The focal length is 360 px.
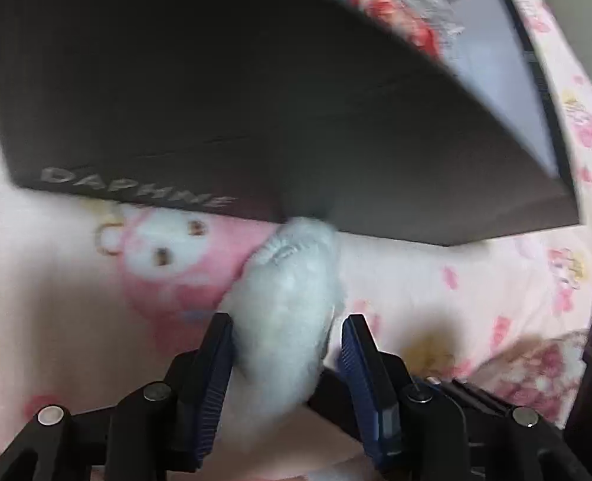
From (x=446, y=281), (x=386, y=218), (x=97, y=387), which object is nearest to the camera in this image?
(x=97, y=387)

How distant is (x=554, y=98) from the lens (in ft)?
0.758

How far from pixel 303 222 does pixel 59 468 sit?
13.5cm

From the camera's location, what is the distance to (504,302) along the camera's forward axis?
0.288 m

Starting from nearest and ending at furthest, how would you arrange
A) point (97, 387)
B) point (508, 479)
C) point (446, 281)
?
point (508, 479)
point (97, 387)
point (446, 281)

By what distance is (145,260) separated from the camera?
124 millimetres

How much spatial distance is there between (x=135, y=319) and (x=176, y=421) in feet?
0.193

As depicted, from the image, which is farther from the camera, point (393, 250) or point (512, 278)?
point (512, 278)

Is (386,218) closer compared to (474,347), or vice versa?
(386,218)

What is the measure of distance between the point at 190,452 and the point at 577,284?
50.3 centimetres

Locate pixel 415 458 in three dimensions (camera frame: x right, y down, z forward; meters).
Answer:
(0.026, 0.046, 0.064)

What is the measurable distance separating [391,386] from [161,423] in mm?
56

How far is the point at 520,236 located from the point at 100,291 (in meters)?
0.364

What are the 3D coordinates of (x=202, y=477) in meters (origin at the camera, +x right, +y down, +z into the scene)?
(-0.038, 0.100, 0.126)

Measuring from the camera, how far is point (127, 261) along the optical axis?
0.120 meters

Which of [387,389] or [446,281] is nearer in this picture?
[387,389]

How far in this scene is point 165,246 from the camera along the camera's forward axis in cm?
13.0

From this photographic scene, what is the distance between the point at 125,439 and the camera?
0.196 ft

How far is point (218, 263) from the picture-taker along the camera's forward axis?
0.145 meters

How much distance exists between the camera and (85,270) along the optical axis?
0.109 m

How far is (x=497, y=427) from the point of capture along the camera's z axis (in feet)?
0.230

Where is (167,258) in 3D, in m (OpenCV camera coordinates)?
(-0.048, 0.007, 0.130)

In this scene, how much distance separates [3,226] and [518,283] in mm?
381
